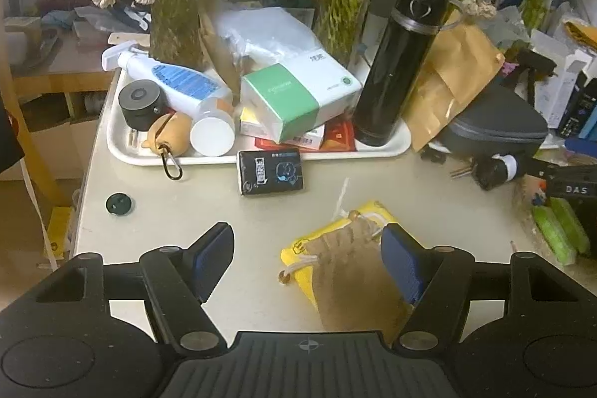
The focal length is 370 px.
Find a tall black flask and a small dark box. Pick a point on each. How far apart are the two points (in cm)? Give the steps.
Tall black flask: pixel (394, 63), depth ~ 45.1 cm
Small dark box: pixel (269, 173), depth ~ 42.0 cm
Offset in the image plane ~ 20.4 cm
Depth offset = 45.1 - 42.0 = 3.1 cm
Distance = sqrt(offset in the image plane**2 + depth offset**2) = sqrt(20.4**2 + 3.1**2) = 20.6 cm
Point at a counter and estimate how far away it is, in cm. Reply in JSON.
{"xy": [411, 178], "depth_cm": 50.9}
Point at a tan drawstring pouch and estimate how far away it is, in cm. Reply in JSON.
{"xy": [351, 278], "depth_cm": 32.7}
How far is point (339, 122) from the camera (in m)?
0.537
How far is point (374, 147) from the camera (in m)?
0.536
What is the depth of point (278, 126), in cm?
43.1
